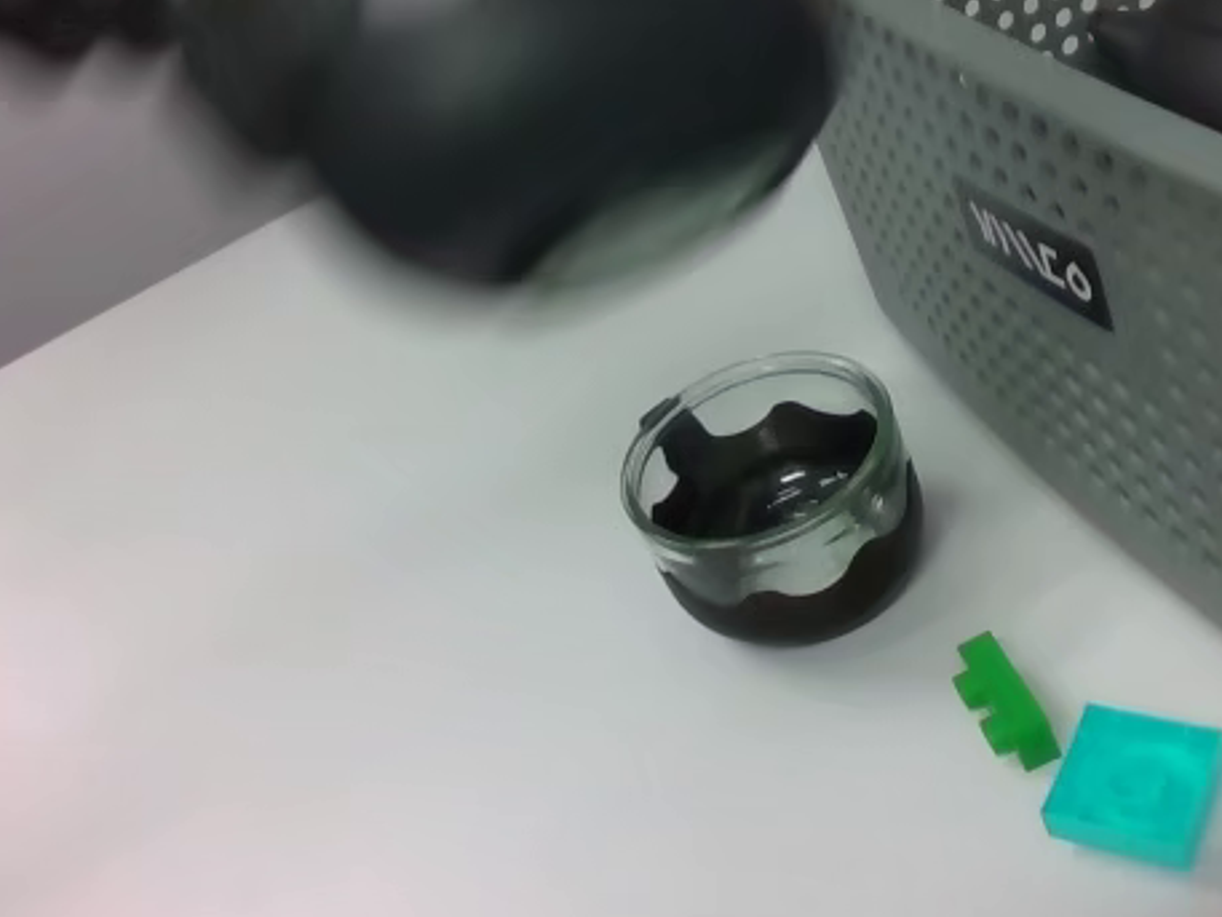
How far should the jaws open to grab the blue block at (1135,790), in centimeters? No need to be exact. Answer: 3
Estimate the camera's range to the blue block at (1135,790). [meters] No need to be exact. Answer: 0.36
